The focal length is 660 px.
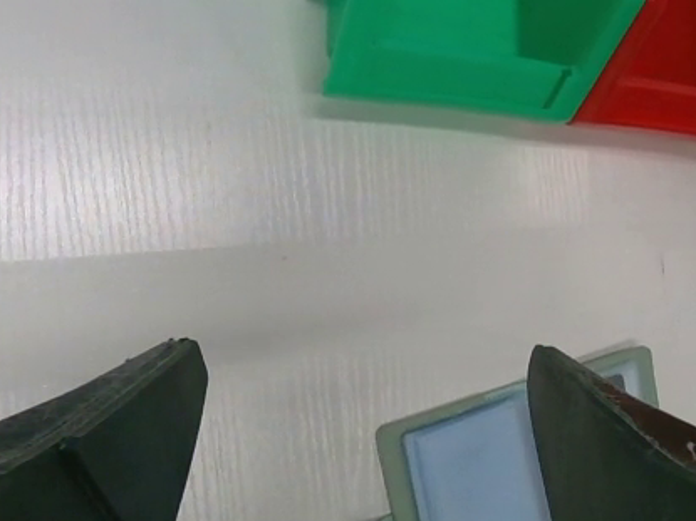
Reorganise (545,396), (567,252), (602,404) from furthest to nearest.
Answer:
(567,252) > (545,396) > (602,404)

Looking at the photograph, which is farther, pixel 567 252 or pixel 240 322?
pixel 567 252

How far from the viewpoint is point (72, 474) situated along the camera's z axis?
89 millimetres

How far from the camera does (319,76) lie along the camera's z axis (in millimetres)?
292

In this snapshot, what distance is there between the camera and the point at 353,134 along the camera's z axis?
0.297m

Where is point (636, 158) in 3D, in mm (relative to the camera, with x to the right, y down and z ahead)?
(158, -56, 352)

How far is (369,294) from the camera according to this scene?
0.297m

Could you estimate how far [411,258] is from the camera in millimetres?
304

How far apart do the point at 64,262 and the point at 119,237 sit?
0.022 meters

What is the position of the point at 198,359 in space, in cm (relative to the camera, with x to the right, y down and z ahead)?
(-3.3, 2.2, 14.7)

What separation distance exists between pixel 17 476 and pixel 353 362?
0.726ft

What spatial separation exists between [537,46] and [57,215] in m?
0.223

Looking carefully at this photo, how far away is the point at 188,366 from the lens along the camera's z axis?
139 mm

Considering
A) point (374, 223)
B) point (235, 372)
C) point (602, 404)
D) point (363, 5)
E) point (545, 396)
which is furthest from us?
point (374, 223)

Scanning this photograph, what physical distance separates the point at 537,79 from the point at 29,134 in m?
0.204

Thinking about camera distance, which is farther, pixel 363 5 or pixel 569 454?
pixel 363 5

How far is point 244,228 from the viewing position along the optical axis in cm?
27.9

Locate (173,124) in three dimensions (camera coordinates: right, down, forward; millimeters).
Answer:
(-70, -55, 270)

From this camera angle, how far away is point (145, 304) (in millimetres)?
264

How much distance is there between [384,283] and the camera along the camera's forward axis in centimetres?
30.0

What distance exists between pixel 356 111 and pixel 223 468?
6.49 inches
